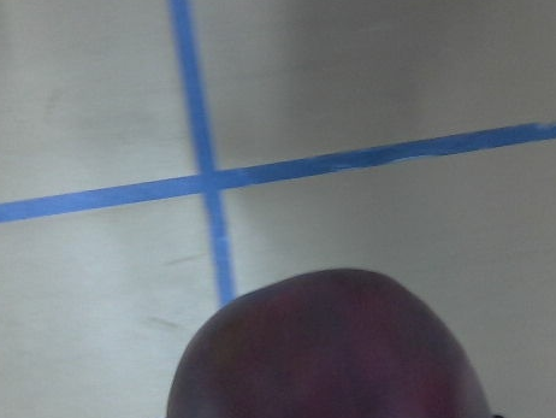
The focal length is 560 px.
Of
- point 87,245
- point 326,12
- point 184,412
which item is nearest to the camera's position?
point 184,412

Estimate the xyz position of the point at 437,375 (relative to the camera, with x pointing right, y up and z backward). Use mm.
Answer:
(36, -37, -124)

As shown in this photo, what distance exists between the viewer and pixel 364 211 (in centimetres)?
30.1

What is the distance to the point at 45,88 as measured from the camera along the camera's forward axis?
0.271m

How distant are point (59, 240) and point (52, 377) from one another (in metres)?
0.083

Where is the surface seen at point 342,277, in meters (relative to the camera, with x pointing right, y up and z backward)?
(0.017, -0.018, -0.146)

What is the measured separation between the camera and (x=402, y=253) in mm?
309

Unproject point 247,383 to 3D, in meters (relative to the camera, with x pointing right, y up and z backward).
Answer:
(-0.007, -0.037, -0.117)

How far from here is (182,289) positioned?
305 mm

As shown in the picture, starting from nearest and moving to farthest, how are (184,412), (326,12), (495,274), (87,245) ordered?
(184,412) < (326,12) < (87,245) < (495,274)

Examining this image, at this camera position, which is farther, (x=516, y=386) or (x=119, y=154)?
(x=516, y=386)

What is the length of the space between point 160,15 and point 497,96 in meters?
0.173

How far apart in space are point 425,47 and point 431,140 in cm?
4.6

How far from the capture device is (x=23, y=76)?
269mm

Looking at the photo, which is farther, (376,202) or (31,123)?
(376,202)

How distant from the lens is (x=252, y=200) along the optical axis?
0.294 meters

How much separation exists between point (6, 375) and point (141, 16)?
8.24 inches

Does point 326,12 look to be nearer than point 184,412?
No

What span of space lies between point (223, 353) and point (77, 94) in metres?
0.192

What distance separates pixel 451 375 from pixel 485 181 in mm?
165

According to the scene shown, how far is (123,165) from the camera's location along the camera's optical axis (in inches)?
11.19

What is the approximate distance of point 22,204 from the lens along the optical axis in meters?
0.285

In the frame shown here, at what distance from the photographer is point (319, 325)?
0.408 feet
